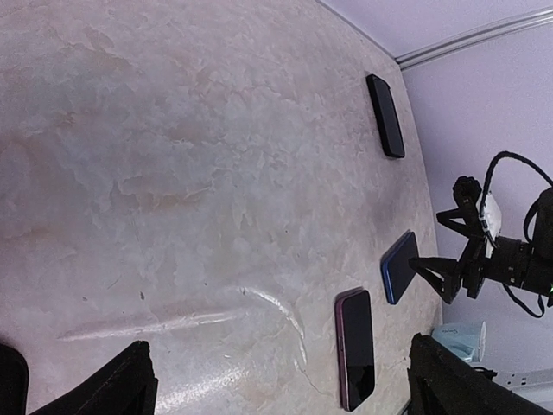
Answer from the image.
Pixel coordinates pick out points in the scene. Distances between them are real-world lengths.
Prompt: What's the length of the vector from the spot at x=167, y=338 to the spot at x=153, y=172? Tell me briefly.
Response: Roughly 4.6in.

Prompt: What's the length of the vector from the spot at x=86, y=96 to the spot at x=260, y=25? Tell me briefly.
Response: Roughly 8.9in.

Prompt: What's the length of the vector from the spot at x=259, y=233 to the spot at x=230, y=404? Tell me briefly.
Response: Roughly 5.9in.

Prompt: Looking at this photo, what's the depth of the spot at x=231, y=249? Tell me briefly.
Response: Looks like 9.5in.

